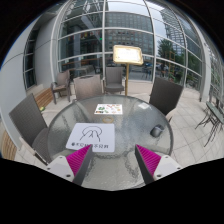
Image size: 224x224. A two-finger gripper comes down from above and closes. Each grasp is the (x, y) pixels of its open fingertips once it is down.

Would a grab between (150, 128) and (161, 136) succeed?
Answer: Yes

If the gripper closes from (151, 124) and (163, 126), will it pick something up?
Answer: No

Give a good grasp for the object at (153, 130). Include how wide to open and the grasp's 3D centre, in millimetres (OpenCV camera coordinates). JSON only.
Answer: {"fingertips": [[150, 129], [163, 132]], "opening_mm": 89, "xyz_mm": [279, 120, 482]}

